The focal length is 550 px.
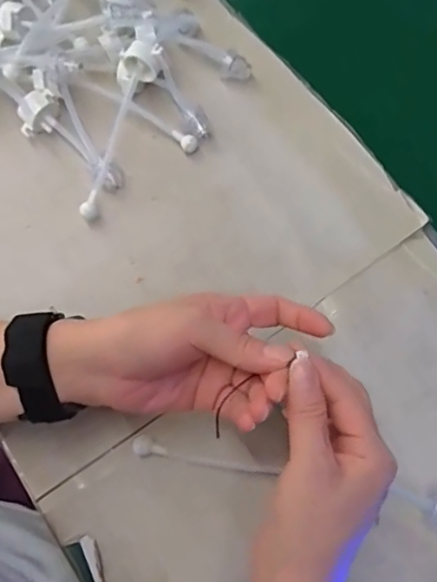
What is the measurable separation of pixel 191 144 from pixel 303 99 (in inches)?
4.11

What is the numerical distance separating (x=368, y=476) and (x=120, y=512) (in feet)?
0.567

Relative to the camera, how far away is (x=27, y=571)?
0.375 meters

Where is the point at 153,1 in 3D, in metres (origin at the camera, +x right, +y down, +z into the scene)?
(-0.056, -0.254, 0.500)

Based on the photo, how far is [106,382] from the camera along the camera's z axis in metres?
0.305

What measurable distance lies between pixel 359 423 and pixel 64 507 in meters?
0.202

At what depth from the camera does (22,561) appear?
0.382 m

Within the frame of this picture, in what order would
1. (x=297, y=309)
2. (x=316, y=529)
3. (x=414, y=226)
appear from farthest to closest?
1. (x=414, y=226)
2. (x=297, y=309)
3. (x=316, y=529)

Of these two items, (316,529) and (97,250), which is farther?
(97,250)

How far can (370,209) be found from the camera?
426 mm

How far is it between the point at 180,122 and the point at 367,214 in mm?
168

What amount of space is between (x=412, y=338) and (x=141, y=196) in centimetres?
23.7

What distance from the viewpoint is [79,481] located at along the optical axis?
364 millimetres

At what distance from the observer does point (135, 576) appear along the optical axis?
342 mm

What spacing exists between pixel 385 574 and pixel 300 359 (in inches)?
6.37

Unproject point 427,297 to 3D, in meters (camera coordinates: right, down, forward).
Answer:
(0.155, 0.005, 0.395)

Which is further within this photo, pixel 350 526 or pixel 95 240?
pixel 95 240

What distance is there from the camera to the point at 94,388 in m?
0.308

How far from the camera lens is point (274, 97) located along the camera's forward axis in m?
0.472

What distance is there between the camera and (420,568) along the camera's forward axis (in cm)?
32.9

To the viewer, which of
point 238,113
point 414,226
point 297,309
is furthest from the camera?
point 238,113

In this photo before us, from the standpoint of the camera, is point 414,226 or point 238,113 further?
point 238,113

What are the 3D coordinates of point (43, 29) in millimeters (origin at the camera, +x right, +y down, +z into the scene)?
(-135, -205, 454)
